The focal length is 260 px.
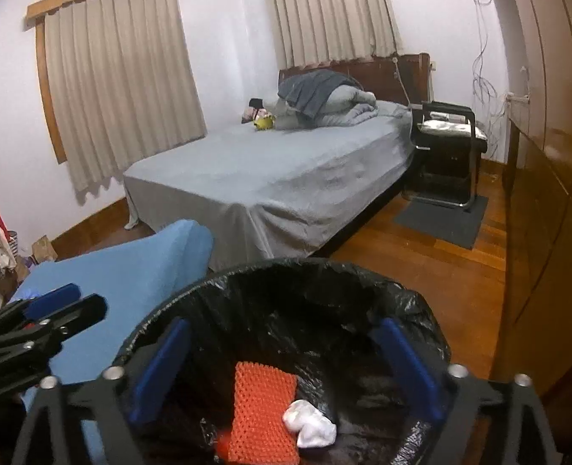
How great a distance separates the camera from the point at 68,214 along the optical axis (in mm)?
1857

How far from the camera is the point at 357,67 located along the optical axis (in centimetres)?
209.7

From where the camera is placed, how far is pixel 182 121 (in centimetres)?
248.9

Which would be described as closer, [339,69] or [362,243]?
[362,243]

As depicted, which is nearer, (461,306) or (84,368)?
(84,368)

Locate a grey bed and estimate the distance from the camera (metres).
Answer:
(277,174), 0.876 metres

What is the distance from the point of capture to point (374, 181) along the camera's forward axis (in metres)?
1.291

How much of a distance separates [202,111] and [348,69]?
1.685m

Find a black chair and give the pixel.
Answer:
(450, 157)

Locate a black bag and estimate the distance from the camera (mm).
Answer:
(327,279), 316 mm

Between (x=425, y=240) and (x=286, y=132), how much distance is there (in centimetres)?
113.0

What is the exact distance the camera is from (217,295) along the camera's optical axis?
1.111 ft

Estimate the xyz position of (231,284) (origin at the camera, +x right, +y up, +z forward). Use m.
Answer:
(-0.074, -0.070, 0.344)

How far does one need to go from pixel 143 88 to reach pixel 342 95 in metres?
1.957

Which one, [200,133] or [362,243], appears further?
[200,133]

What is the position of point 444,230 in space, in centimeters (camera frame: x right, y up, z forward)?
(84.9, 2.1, 120.5)

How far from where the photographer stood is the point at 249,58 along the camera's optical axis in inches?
113.73

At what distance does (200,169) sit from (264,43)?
2.601 metres

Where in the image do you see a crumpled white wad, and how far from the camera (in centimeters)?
(310, 425), 23.9 centimeters

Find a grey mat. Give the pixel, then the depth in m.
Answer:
(442, 215), 1.323 m

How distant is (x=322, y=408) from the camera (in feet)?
0.905

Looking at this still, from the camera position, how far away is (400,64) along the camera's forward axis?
1.792 m
